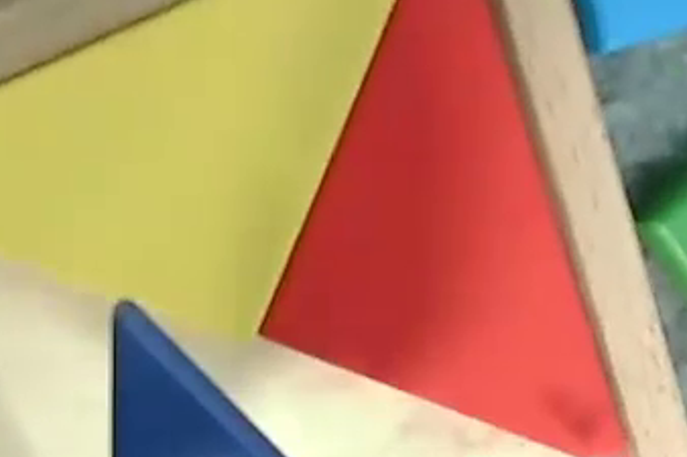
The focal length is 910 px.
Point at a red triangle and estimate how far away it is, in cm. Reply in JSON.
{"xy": [427, 285], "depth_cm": 14.3}
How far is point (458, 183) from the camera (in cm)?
13.9
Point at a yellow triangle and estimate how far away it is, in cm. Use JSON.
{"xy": [147, 165], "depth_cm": 13.2}
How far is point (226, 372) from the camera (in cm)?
14.9
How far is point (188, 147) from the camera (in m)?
0.132
